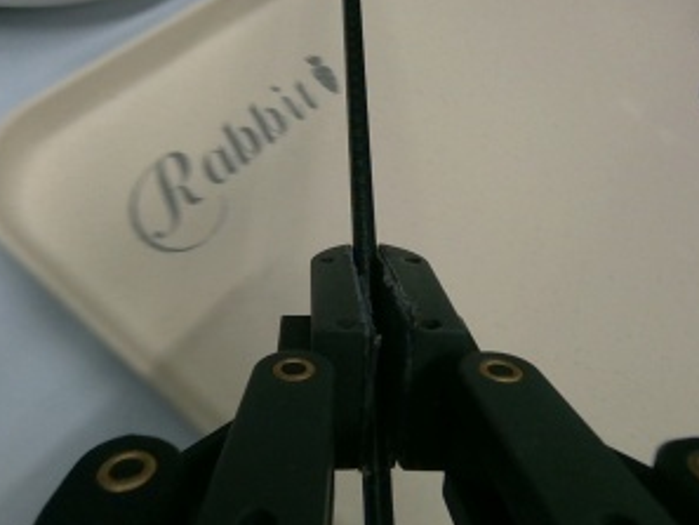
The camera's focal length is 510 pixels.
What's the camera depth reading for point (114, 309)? Point (114, 309) sits about 14.3 cm away.
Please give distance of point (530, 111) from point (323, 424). My estimate is 19.5 cm.
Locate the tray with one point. (554, 210)
